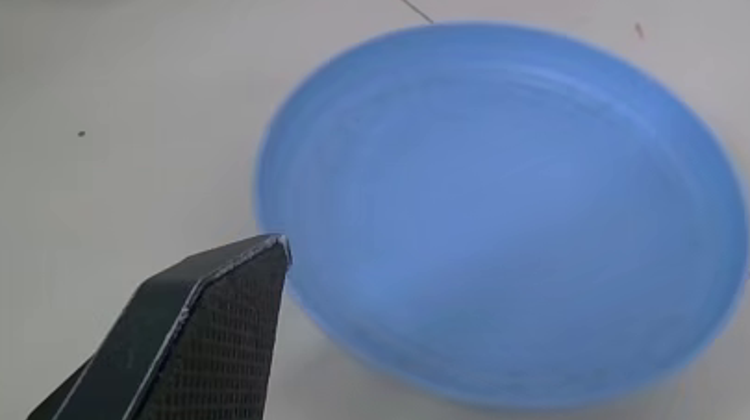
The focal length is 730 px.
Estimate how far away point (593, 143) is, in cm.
32.8
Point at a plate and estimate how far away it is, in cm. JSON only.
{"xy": [512, 219], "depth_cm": 29.9}
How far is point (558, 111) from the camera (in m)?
0.34
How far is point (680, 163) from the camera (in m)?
0.32
